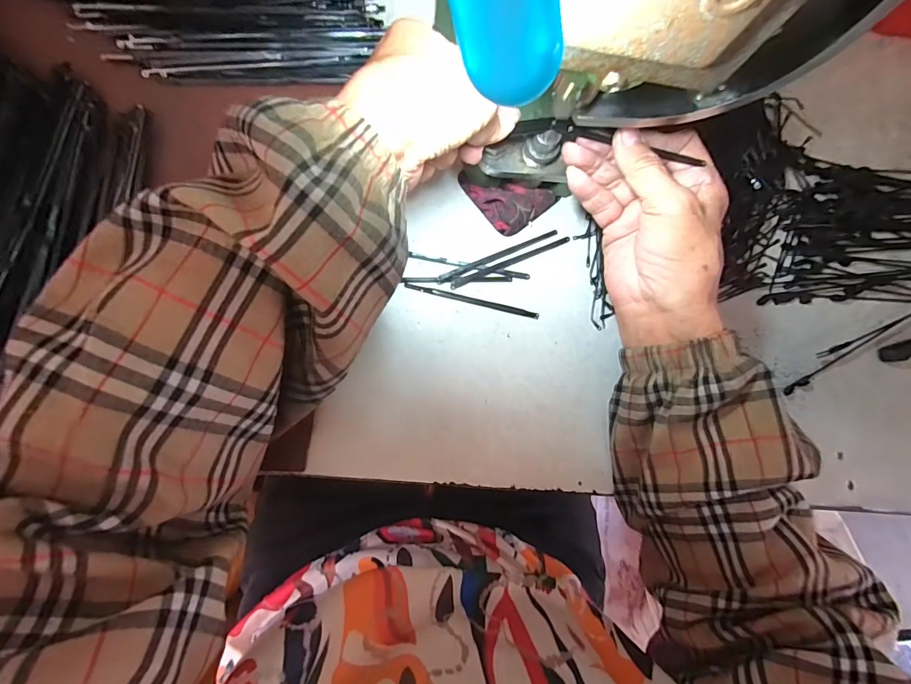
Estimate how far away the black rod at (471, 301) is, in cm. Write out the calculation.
Endpoints: (403, 284), (539, 317)
Physical size ~ 10.2 cm
Apparent size = sqrt((539 - 403)**2 + (317 - 284)**2) = 140 px
Focal length ~ 420 px
Depth = focal length * physical size / apparent size = 420 * 10.2 / 140 = 30.6 cm
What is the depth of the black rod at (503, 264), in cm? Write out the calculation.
Endpoints: (451, 286), (568, 241)
Physical size ~ 9.3 cm
Apparent size = sqrt((568 - 451)**2 + (286 - 241)**2) = 125 px
Depth = focal length * physical size / apparent size = 420 * 9.3 / 125 = 31.2 cm
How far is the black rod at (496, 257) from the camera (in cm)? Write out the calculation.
Endpoints: (439, 278), (557, 233)
Physical size ~ 9.3 cm
Apparent size = sqrt((557 - 439)**2 + (278 - 233)**2) = 126 px
Depth = focal length * physical size / apparent size = 420 * 9.3 / 126 = 31.0 cm
